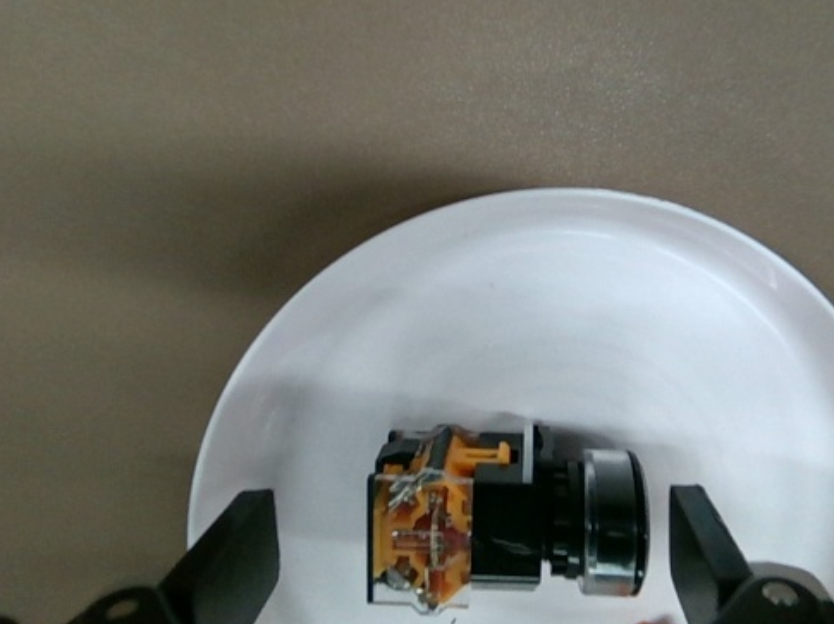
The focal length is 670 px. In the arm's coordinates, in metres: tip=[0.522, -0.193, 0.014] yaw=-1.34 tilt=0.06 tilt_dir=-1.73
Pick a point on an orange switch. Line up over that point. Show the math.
Orange switch: at (504, 518)
Where the gripper would land: (472, 499)
Error right in the image ≈ 0.008 m
Error up in the image ≈ -0.002 m
Image right, in the arm's axes = (cos(yaw), sin(yaw)) = (cos(-1.34), sin(-1.34)) = (0.229, -0.973)
Image up, in the arm's axes = (-sin(yaw), cos(yaw)) = (0.973, 0.229)
Move = error right · image right + error up · image up = 0.008 · (0.229, -0.973) + (-0.002) · (0.973, 0.229) = (0.000, -0.008) m
New position = tip + move = (0.522, -0.193) + (0.000, -0.008) = (0.522, -0.201) m
Distance to move = √(0.000² + (-0.008)²) = 0.008 m
Lined up before the move (within 0.02 m)? 0.008 < 0.02, so yes
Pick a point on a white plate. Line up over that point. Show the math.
White plate: at (685, 324)
Where the gripper would land: (472, 499)
Error right in the image ≈ 0.056 m
Error up in the image ≈ 0.039 m
Image right, in the arm's axes = (cos(yaw), sin(yaw)) = (cos(-1.34), sin(-1.34)) = (0.229, -0.973)
Image up, in the arm's axes = (-sin(yaw), cos(yaw)) = (0.973, 0.229)
Move = error right · image right + error up · image up = 0.056 · (0.229, -0.973) + 0.039 · (0.973, 0.229) = (0.051, -0.046) m
New position = tip + move = (0.522, -0.193) + (0.051, -0.046) = (0.573, -0.239) m
Distance to move = √(0.051² + (-0.046)²) = 0.069 m
Lined up before the move (within 0.02 m)? 0.069 ≥ 0.02, so no
